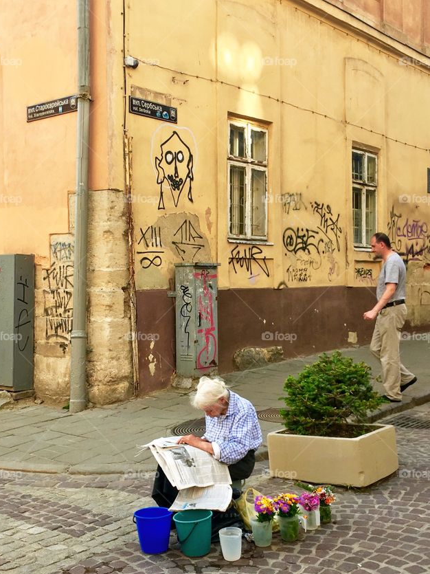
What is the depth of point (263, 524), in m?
4.387
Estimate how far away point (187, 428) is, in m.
7.523
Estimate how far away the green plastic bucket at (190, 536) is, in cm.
428.5
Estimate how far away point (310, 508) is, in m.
4.586
